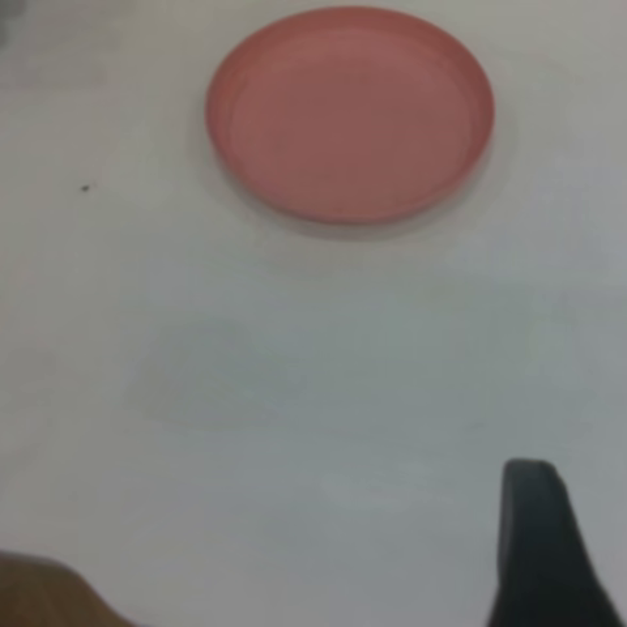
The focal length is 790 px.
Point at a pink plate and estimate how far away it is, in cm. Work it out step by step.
Position in the image: (349, 114)
Edges: (207, 114), (493, 114)
Size in pixels = 493 − 207 = 286 px
Physical size ≈ 20.1 cm
Depth = focal length × physical size ÷ size in pixels = 790 × 20.1 ÷ 286 = 55.5 cm
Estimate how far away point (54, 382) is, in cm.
47.5
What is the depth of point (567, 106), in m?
0.581
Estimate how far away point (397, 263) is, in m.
0.515
